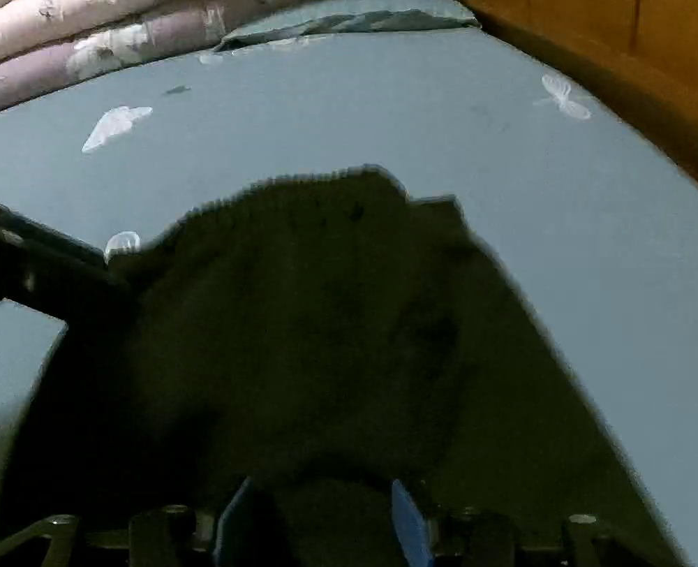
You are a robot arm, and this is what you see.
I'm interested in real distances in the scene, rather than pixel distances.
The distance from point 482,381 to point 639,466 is 0.08 m.
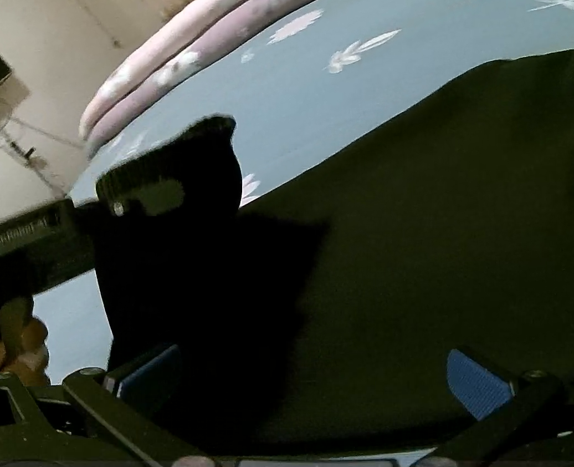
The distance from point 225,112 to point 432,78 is 0.42 m.
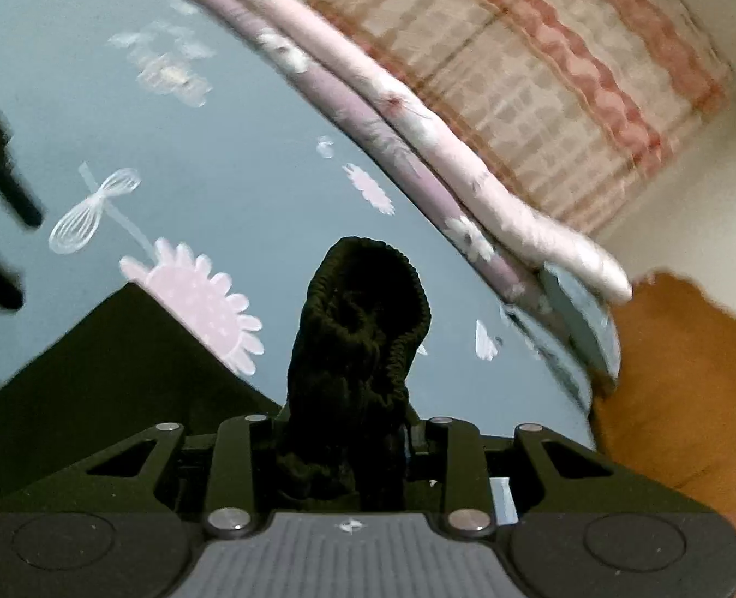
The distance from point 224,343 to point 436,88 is 2.48 m.
